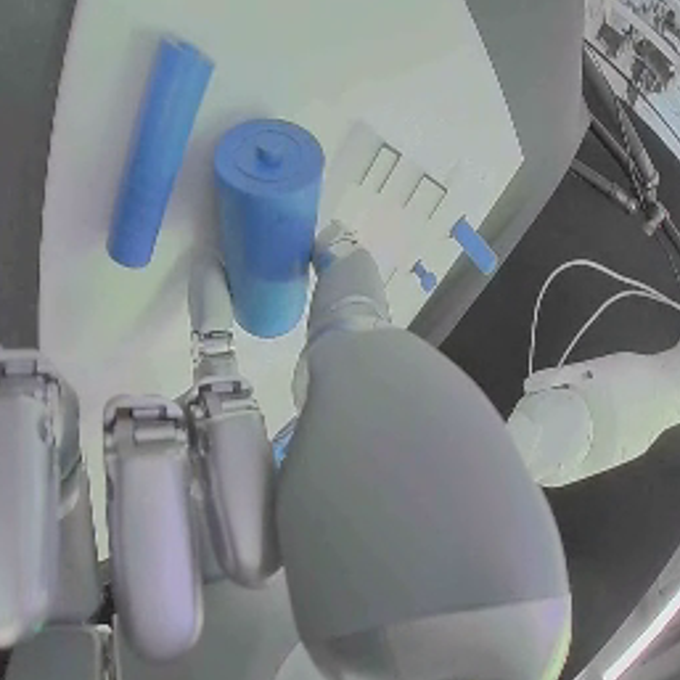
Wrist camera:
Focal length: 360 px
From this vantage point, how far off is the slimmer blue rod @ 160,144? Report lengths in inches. around 3.0 in
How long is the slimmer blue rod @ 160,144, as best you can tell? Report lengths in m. around 0.051 m
